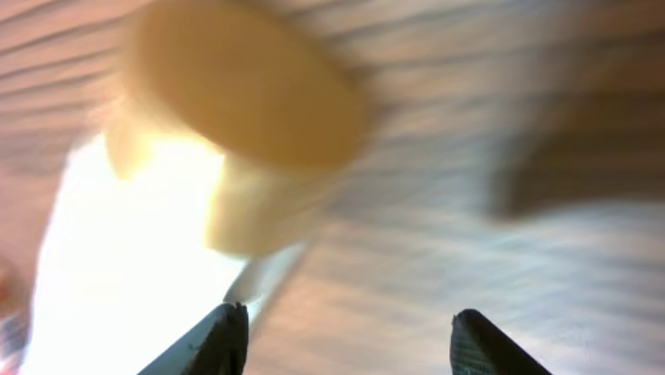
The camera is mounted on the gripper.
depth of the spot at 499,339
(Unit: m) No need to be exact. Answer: About 0.08m
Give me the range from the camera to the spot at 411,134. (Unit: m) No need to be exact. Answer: About 0.10m
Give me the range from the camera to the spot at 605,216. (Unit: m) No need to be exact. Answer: About 0.09m
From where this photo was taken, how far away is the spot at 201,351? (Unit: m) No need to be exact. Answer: About 0.07m
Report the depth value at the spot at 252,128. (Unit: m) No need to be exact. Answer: About 0.10m
